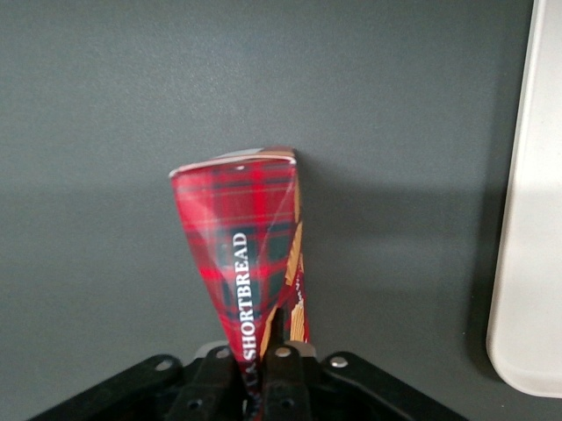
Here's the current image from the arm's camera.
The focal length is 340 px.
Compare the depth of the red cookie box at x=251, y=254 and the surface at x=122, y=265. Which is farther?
the surface at x=122, y=265

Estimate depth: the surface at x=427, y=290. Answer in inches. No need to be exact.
8 inches

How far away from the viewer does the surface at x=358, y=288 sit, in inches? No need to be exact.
8 inches

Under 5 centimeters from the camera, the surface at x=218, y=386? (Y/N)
N

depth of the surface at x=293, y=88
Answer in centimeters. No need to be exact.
19 centimeters

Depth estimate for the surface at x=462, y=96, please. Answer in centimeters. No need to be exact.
19 centimeters

